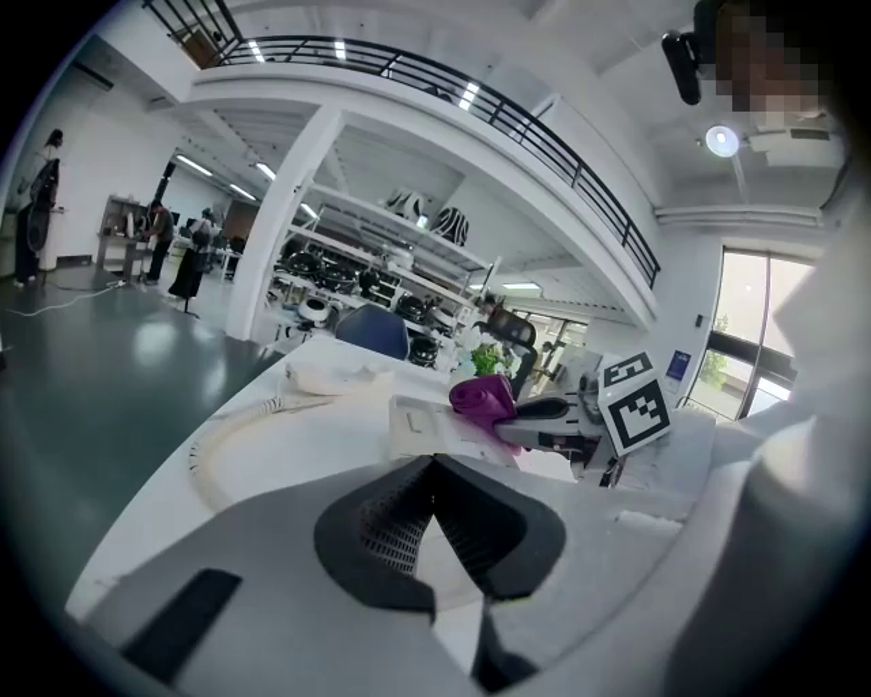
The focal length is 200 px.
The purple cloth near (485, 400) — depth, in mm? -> About 238 millimeters from the camera.
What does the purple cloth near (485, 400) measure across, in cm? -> Looks like 6.8 centimeters.
